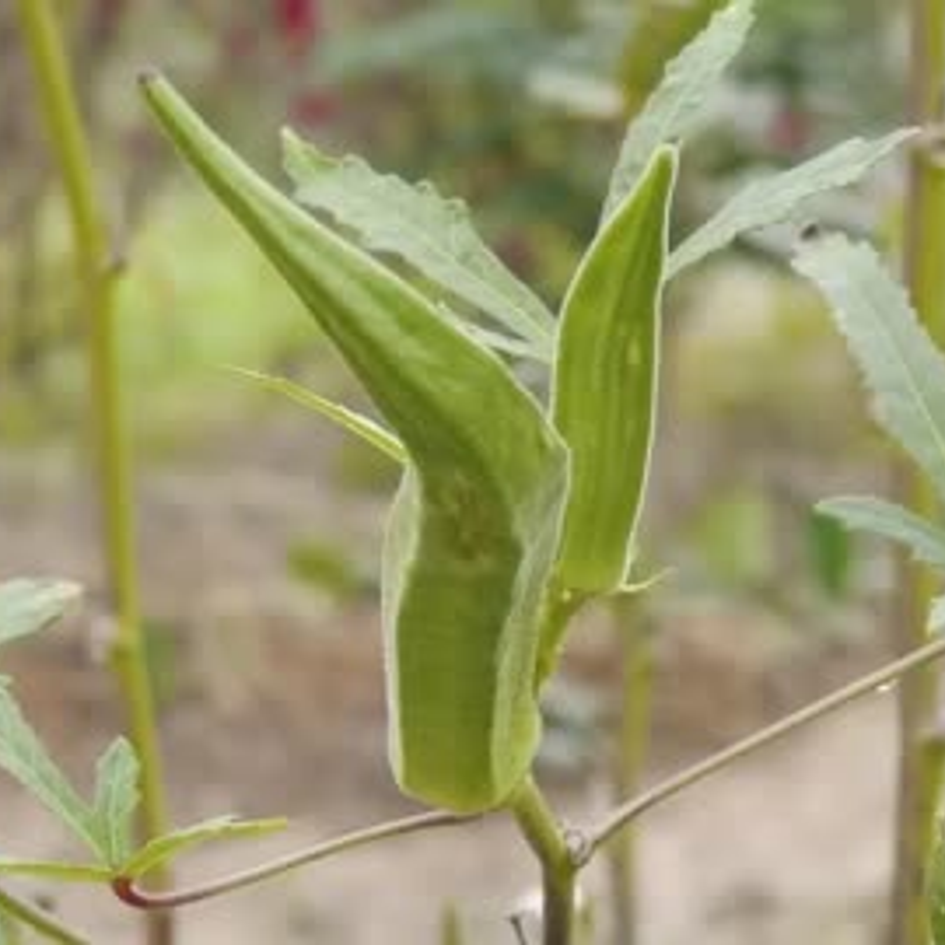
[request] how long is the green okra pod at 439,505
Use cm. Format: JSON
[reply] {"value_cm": 13}
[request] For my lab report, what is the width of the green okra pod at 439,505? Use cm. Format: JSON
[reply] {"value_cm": 3}
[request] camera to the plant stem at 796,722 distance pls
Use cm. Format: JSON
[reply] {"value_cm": 74}
